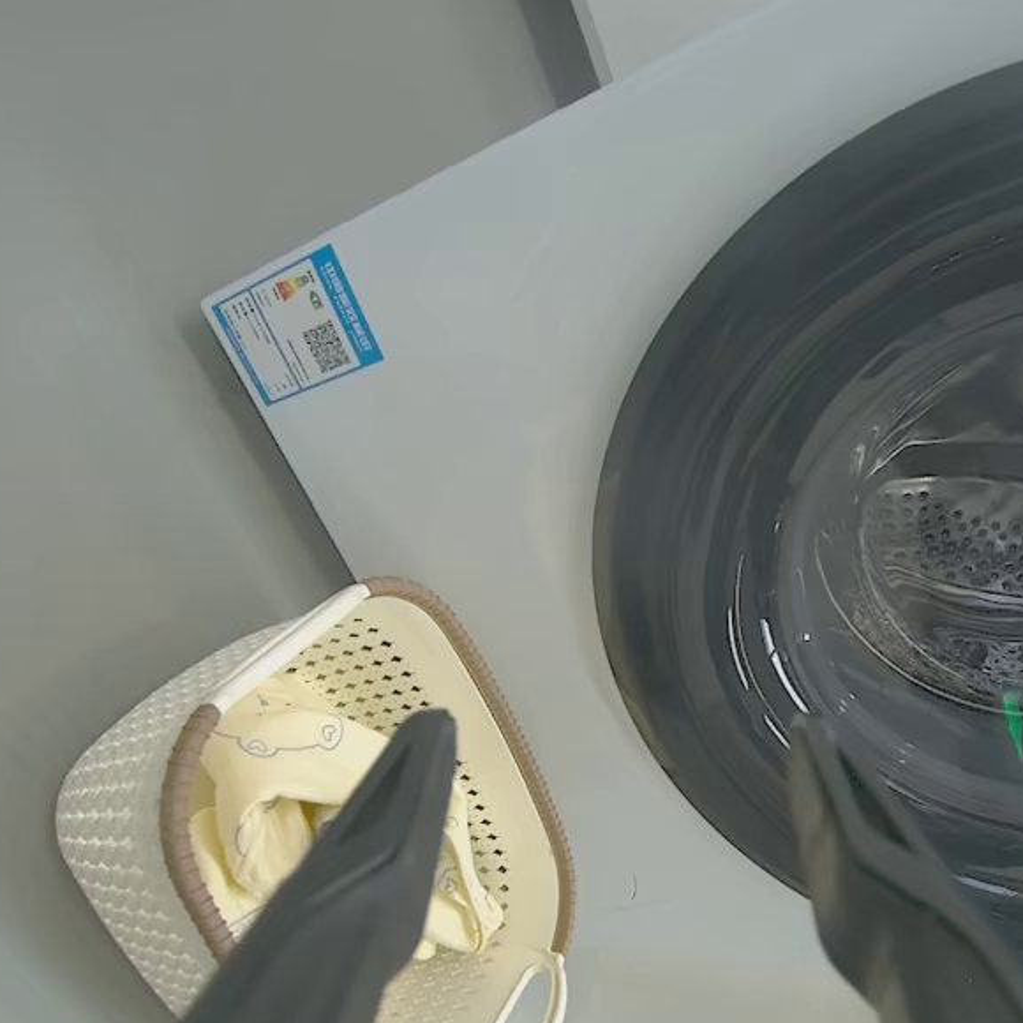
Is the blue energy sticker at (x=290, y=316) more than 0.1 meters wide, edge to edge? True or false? false
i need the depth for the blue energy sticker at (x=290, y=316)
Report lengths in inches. 19.3 inches
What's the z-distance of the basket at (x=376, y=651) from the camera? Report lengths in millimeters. 519 millimeters
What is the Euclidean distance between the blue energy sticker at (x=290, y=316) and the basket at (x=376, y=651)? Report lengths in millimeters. 197 millimeters
